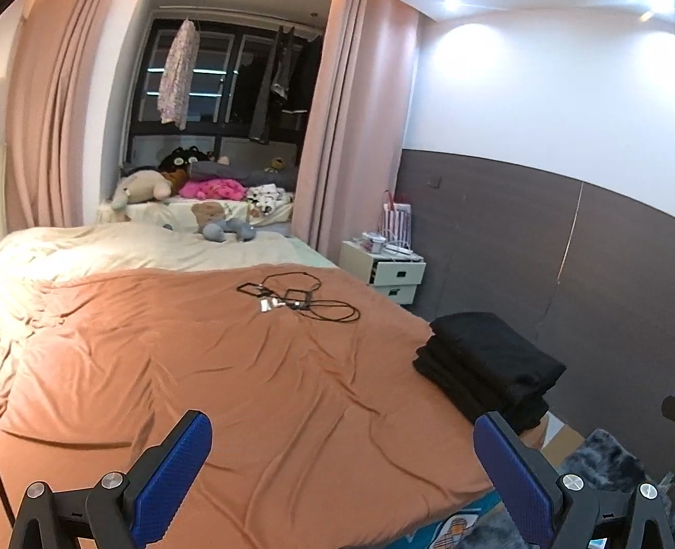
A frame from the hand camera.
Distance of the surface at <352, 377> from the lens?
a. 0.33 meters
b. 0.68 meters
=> b. 0.68 meters
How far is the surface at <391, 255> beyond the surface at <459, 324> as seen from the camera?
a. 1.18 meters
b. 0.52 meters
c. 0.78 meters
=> a. 1.18 meters
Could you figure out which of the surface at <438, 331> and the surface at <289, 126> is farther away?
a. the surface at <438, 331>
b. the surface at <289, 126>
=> b. the surface at <289, 126>
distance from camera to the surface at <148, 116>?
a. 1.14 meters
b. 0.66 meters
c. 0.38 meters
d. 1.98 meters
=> d. 1.98 meters
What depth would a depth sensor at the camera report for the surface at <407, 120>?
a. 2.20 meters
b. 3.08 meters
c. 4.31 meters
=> a. 2.20 meters
